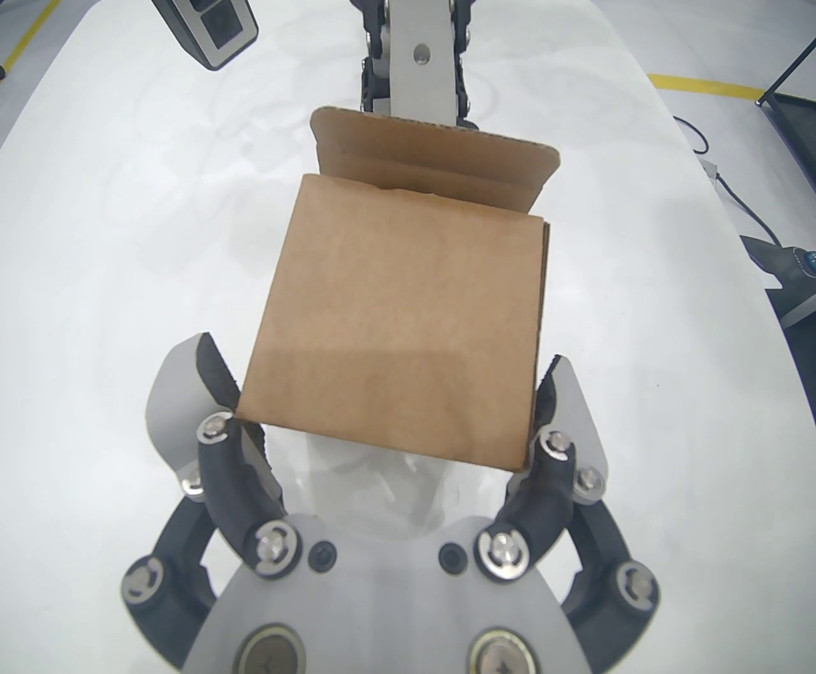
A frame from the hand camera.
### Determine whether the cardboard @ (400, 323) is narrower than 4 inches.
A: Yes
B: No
A

